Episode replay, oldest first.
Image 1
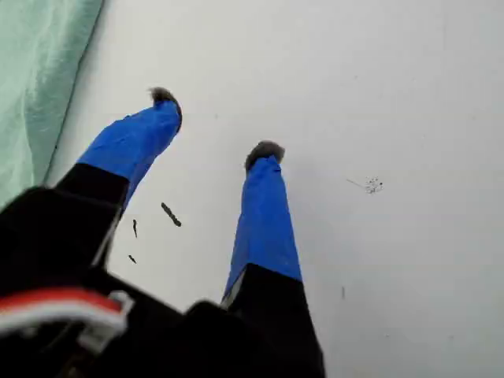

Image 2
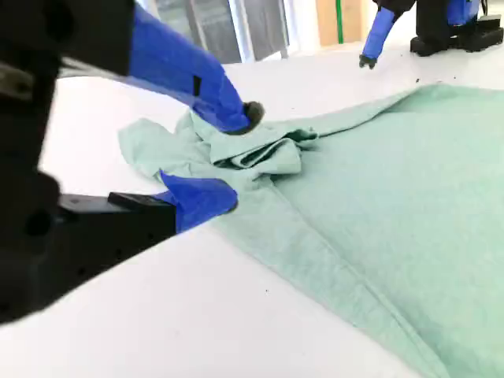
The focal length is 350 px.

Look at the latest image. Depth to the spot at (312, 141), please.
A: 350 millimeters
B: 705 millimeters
A
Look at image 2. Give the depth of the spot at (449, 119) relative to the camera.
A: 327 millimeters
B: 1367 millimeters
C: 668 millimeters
A
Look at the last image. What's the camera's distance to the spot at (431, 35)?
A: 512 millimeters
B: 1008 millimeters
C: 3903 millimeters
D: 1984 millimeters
A
